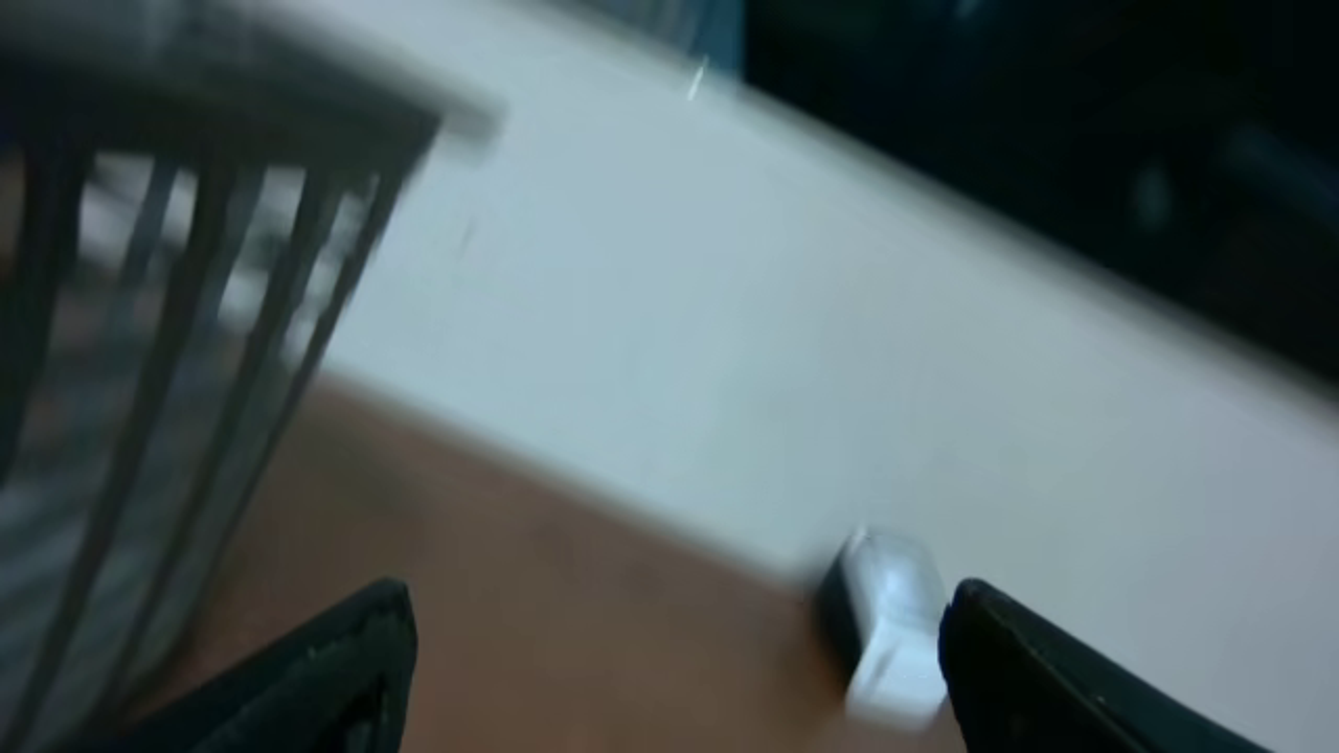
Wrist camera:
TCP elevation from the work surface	24.5 cm.
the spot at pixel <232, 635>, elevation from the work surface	0.0 cm.
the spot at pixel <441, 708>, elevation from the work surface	0.0 cm.
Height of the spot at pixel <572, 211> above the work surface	24.9 cm.
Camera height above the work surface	29.6 cm.
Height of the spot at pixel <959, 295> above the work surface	33.3 cm.
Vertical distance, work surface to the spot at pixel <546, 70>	34.5 cm.
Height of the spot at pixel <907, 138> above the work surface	43.7 cm.
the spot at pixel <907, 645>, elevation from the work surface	6.8 cm.
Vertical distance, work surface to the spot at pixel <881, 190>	38.2 cm.
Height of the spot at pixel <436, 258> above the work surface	15.9 cm.
